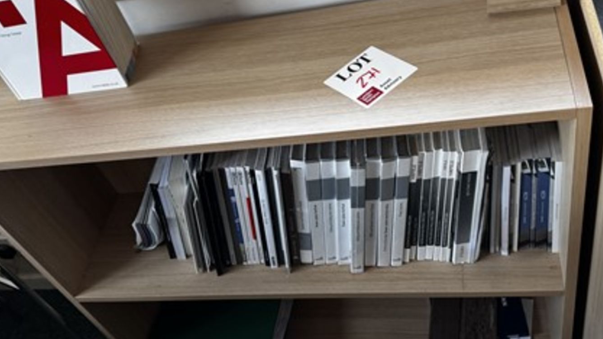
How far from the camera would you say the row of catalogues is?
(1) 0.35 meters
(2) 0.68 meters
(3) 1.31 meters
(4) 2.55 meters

(3) 1.31 meters

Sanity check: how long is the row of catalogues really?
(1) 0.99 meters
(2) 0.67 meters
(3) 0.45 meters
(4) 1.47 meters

(2) 0.67 meters

